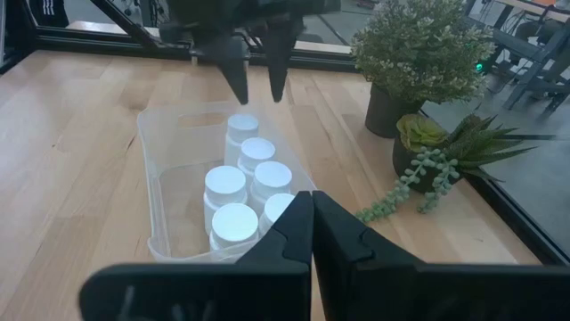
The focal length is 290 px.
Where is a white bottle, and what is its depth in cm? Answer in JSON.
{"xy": [226, 191], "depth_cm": 24.6}
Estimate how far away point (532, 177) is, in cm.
207.7
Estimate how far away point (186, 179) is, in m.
0.352
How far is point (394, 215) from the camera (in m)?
0.356
